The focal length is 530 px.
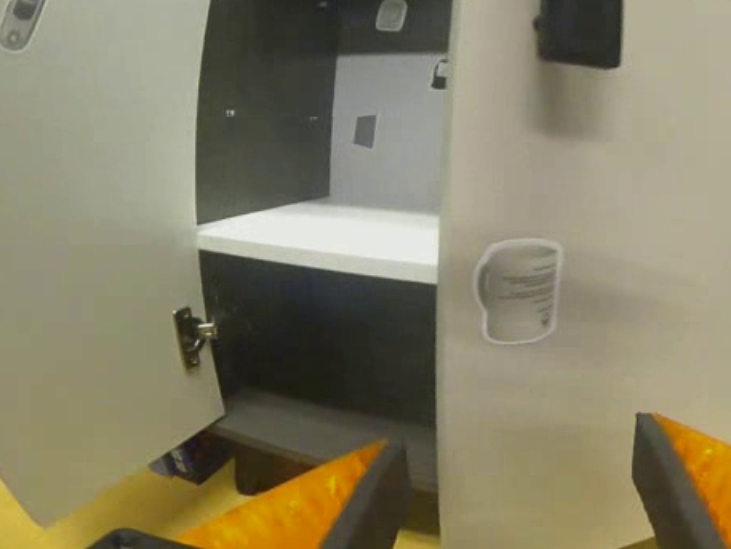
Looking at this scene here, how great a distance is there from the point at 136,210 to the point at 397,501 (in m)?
0.31

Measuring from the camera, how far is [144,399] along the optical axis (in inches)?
14.87

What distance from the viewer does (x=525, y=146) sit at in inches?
7.88

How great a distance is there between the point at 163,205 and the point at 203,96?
118mm

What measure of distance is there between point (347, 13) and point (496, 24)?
1.745 ft

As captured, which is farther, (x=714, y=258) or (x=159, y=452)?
(x=159, y=452)

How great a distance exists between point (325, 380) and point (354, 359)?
0.214 ft

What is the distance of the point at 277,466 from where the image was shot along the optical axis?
55.1 centimetres

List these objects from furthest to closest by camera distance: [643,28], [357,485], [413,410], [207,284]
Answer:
[413,410] > [207,284] > [643,28] > [357,485]

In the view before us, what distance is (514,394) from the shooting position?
0.790 feet

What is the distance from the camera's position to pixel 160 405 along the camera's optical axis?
15.61 inches

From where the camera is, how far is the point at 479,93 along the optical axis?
191mm

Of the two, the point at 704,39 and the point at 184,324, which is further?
the point at 184,324

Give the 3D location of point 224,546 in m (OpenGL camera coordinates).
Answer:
(-0.036, -0.069, -0.098)

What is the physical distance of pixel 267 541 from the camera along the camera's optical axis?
0.330ft

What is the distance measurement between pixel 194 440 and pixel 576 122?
536 millimetres

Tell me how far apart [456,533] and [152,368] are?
264mm

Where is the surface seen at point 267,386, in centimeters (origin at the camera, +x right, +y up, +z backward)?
(-11.2, -13.8, -54.5)

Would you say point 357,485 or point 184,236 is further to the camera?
point 184,236

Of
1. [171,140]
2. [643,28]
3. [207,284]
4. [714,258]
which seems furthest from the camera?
[207,284]

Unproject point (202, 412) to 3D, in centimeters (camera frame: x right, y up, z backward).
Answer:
(-15.8, -14.4, -44.7)

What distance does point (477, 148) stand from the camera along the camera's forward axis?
0.20 metres

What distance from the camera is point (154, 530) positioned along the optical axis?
1.518 ft
